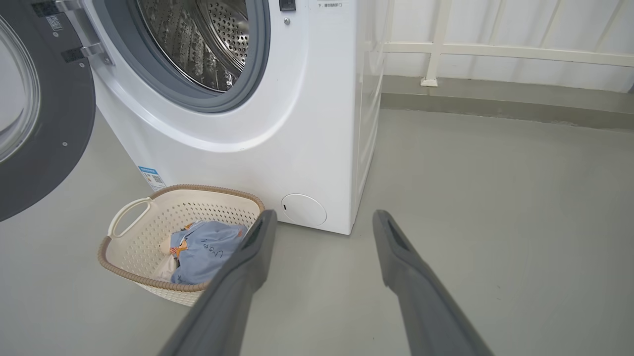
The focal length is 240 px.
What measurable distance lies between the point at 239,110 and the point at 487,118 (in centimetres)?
92.8

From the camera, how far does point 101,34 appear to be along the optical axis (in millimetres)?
418

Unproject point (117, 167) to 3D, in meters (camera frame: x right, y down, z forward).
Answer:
(-0.728, -0.034, 0.885)

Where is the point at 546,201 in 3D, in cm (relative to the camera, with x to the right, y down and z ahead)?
(57.6, 6.3, 58.9)

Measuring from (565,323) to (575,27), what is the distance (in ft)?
3.252

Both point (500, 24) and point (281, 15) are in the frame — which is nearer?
point (281, 15)

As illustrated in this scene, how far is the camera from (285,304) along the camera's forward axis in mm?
460

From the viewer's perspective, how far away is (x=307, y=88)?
35.0cm

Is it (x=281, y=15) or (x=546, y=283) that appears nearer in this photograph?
(x=281, y=15)

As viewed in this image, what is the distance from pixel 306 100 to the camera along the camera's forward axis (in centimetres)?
36.2

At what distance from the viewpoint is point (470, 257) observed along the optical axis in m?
0.500

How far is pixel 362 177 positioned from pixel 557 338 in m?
0.437

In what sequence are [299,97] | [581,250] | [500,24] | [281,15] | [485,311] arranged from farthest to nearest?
1. [500,24]
2. [581,250]
3. [485,311]
4. [299,97]
5. [281,15]

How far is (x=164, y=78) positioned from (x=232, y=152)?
0.618 ft

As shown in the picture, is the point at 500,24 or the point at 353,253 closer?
the point at 353,253

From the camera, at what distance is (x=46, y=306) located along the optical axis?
489 millimetres

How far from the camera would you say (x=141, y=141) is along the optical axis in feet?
1.832

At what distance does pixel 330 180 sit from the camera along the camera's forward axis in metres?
0.452

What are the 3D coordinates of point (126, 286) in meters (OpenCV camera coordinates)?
(-0.408, 0.237, 0.516)

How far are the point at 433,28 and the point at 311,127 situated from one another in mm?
871

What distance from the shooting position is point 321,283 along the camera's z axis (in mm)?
486

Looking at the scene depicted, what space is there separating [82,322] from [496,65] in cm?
152.1

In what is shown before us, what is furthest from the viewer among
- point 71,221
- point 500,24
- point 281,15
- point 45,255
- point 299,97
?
point 500,24
